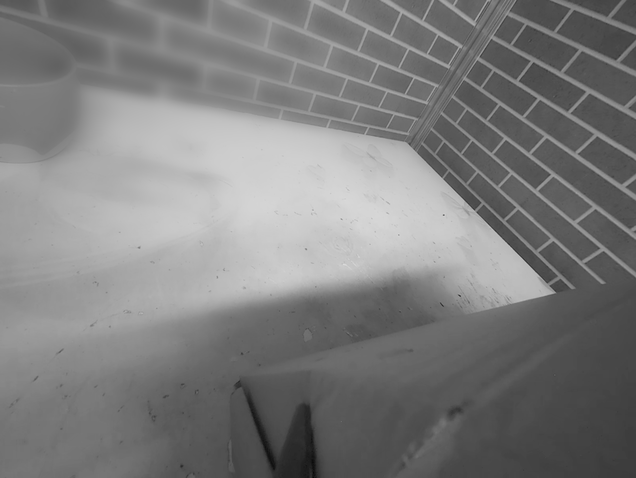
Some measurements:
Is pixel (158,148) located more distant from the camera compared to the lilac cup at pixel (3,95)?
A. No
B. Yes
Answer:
B
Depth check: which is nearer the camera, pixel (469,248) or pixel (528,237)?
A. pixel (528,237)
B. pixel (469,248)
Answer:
B
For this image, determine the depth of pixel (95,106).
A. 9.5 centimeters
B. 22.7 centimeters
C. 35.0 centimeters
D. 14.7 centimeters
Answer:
C
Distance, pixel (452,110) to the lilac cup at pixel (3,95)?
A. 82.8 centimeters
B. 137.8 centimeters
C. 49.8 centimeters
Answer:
A
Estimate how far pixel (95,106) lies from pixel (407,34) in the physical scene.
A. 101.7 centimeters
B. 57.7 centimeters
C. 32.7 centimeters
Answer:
B
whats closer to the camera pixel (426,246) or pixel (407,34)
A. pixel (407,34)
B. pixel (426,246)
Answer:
B
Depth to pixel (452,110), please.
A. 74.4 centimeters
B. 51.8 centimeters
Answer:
A
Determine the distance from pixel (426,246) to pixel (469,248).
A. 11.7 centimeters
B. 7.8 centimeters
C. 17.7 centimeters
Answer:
A
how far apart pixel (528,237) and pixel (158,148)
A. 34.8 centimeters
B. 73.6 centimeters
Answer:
B
